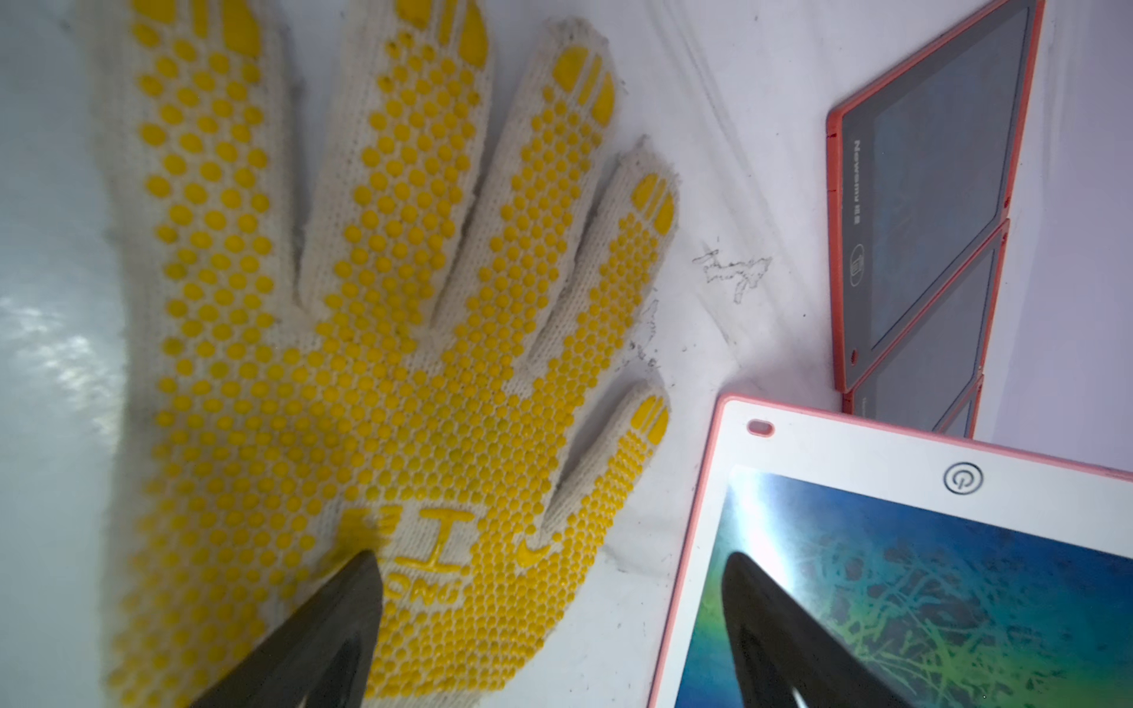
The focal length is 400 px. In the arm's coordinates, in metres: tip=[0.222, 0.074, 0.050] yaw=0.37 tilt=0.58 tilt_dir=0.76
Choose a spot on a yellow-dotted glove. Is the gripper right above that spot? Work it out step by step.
Yellow-dotted glove: pixel (398, 306)
Where the gripper would land: (514, 510)
Offset right in the image ≈ -0.027 m
Offset up in the image ≈ 0.059 m
Image right, in the arm's axes = (cos(yaw), sin(yaw)) = (cos(0.37), sin(0.37)) = (0.932, 0.362)
Image up, in the arm's axes = (-sin(yaw), cos(yaw)) = (-0.362, 0.932)
Move = offset right × image right + offset up × image up = -0.027 × (0.932, 0.362) + 0.059 × (-0.362, 0.932) = (-0.047, 0.045) m
New position = tip + move = (0.222, 0.074) + (-0.047, 0.045) = (0.175, 0.119) m
Distance to move = √((-0.047)² + 0.045²) = 0.065 m
Lined up (within 0.02 m)? 0.065 ≥ 0.02, so no
